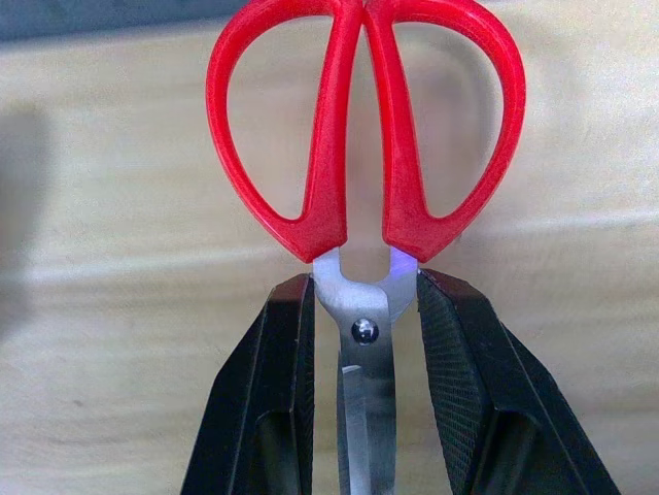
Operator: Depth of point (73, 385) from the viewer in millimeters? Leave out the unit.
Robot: 118
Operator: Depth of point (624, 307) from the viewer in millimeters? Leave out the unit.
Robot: 112
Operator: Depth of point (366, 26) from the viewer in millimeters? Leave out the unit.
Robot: 103
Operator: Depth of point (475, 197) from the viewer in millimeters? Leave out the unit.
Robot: 115
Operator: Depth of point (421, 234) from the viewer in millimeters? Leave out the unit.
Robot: 103
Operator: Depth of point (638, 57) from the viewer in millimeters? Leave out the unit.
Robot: 134
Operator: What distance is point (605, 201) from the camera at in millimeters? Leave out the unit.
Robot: 121
